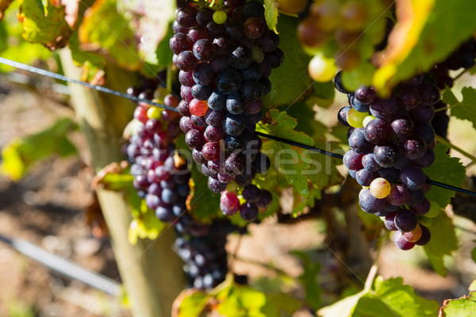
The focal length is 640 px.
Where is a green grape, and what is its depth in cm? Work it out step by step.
Pixel: (322, 68)
Endpoints: (310, 61), (334, 76)
Apparent size = √((334 - 310)² + (76 - 61)²) = 28 px
Actual size ≈ 1.5 cm
Depth = focal length × actual size / apparent size = 640 × 1.5 / 28 = 34.3 cm
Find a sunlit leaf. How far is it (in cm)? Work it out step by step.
Pixel: (440, 242)
Endpoints: (437, 273), (444, 213)
Apparent size = √((444 - 437)² + (273 - 213)²) = 60 px
Actual size ≈ 4.7 cm
Depth = focal length × actual size / apparent size = 640 × 4.7 / 60 = 50.1 cm
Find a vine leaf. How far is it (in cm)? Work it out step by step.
Pixel: (289, 69)
Endpoints: (285, 104), (293, 17)
Apparent size = √((293 - 285)² + (104 - 17)²) = 87 px
Actual size ≈ 6.1 cm
Depth = focal length × actual size / apparent size = 640 × 6.1 / 87 = 44.9 cm
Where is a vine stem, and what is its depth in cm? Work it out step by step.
Pixel: (375, 263)
Endpoints: (366, 290), (384, 230)
Apparent size = √((384 - 366)² + (290 - 230)²) = 63 px
Actual size ≈ 5.0 cm
Depth = focal length × actual size / apparent size = 640 × 5.0 / 63 = 50.8 cm
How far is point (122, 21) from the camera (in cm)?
50.1
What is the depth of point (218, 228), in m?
0.583
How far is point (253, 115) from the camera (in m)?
0.425
